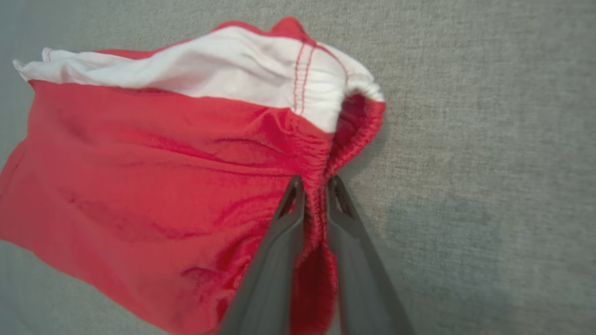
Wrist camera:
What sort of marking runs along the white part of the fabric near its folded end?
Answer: Lines of red stitching
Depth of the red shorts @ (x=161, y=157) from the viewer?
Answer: 5.6 in
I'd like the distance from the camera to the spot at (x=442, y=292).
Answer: 3.5 in
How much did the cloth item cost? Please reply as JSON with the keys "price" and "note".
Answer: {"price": null, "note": "The photo doesn't show what the cloth item cost."}
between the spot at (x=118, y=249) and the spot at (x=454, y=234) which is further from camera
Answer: The spot at (x=118, y=249)
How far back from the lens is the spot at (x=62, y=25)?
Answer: 9.8 in
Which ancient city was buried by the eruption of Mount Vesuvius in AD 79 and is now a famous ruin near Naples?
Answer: Pompeii
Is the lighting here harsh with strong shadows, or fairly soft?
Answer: Fairly soft
